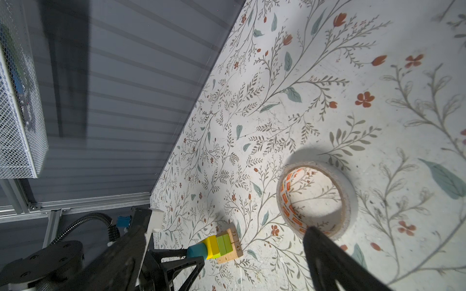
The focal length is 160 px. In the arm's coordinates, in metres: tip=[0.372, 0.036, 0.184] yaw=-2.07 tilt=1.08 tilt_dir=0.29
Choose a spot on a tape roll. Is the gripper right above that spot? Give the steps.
Tape roll: at (316, 194)
Where the gripper would land: (338, 204)
Error right in the picture ≈ -0.024 m
Error up in the picture ≈ 0.009 m
Picture right, in the arm's axes = (cos(yaw), sin(yaw)) = (cos(-2.07), sin(-2.07)) = (-0.479, -0.878)
Picture up, in the arm's axes = (-sin(yaw), cos(yaw)) = (0.878, -0.479)
Move = error right · picture right + error up · picture up = -0.024 · (-0.479, -0.878) + 0.009 · (0.878, -0.479) = (0.019, 0.017) m
Target = tip + move = (0.372, 0.036) + (0.019, 0.017) = (0.391, 0.053) m
Length of the move = √(0.019² + 0.017²) = 0.025 m
Lined up (within 0.02 m)? 0.025 ≥ 0.02, so no
